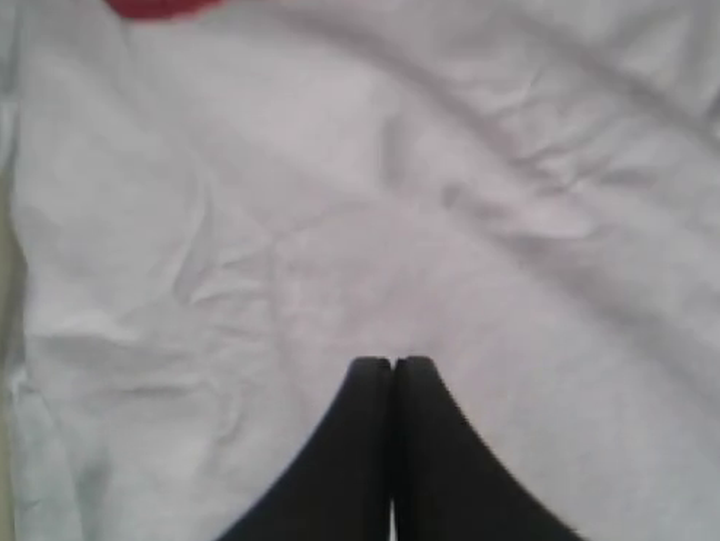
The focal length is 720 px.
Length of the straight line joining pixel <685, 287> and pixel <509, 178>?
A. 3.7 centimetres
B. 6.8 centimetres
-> B
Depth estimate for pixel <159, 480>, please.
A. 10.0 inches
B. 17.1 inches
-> A
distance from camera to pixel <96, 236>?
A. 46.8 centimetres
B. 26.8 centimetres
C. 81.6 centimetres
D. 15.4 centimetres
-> B
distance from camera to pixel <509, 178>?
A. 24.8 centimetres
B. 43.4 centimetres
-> A
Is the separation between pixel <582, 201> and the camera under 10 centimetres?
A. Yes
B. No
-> B
